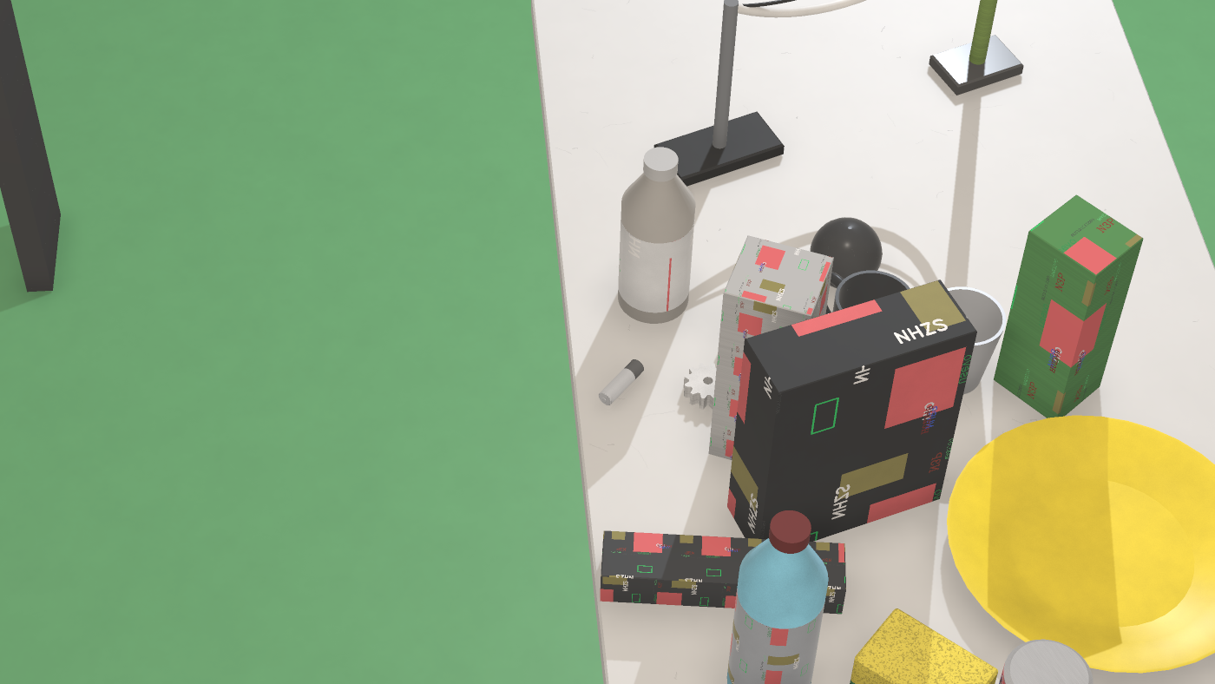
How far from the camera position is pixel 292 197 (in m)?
3.347

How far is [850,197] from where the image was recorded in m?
2.108

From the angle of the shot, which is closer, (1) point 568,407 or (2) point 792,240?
(2) point 792,240

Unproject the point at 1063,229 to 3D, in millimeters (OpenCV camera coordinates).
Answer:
(380, -94, 1814)

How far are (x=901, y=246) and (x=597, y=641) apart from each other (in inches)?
36.96

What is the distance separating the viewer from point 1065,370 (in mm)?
1873

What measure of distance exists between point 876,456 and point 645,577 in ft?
0.698

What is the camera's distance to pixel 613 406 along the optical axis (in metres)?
1.925

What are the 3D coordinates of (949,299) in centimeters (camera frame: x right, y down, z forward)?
(27.1, -3.3, 172.4)

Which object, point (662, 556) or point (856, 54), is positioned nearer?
point (662, 556)

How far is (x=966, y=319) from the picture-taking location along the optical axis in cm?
171.1

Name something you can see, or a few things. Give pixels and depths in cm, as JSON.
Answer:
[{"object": "bottle", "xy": [656, 241], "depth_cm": 191.2}]

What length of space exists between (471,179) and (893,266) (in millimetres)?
1431

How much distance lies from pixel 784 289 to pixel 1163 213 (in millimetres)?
542

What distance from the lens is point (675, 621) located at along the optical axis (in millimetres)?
1775

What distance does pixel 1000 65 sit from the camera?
221.9cm

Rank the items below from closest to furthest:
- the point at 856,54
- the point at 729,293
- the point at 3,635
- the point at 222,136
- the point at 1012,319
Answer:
the point at 729,293, the point at 1012,319, the point at 856,54, the point at 3,635, the point at 222,136

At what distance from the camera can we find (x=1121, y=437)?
1.893 m
